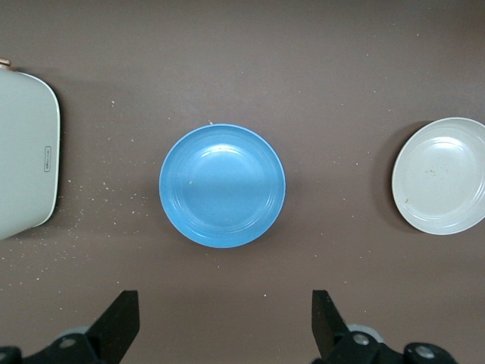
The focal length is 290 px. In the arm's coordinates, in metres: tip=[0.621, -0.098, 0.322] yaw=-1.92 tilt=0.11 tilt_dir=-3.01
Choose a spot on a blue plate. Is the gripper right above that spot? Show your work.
Blue plate: at (222, 186)
Going straight down, the gripper lands at: (228, 187)
Error right in the picture ≈ -0.010 m
Error up in the picture ≈ 0.002 m
Picture right, in the arm's axes = (cos(yaw), sin(yaw)) = (cos(-1.92), sin(-1.92)) = (-0.342, -0.940)
Picture up, in the arm's axes = (-sin(yaw), cos(yaw)) = (0.940, -0.342)
Move = error right · picture right + error up · picture up = -0.010 · (-0.342, -0.940) + 0.002 · (0.940, -0.342) = (0.005, 0.009) m
Target = tip + move = (0.621, -0.098) + (0.005, 0.009) = (0.626, -0.089) m
Length of the move = √(0.005² + 0.009²) = 0.010 m
Lined up (within 0.02 m)? 0.010 < 0.02, so yes
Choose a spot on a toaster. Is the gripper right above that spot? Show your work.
Toaster: at (26, 156)
Going straight down, the gripper lands at: (228, 187)
Error right in the picture ≈ -0.256 m
Error up in the picture ≈ 0.065 m
Picture right, in the arm's axes = (cos(yaw), sin(yaw)) = (cos(-1.92), sin(-1.92)) = (-0.342, -0.940)
Picture up, in the arm's axes = (-sin(yaw), cos(yaw)) = (0.940, -0.342)
Move = error right · picture right + error up · picture up = -0.256 · (-0.342, -0.940) + 0.065 · (0.940, -0.342) = (0.149, 0.218) m
Target = tip + move = (0.621, -0.098) + (0.149, 0.218) = (0.770, 0.120) m
Length of the move = √(0.149² + 0.218²) = 0.264 m
Lined up (within 0.02 m)? 0.264 ≥ 0.02, so no
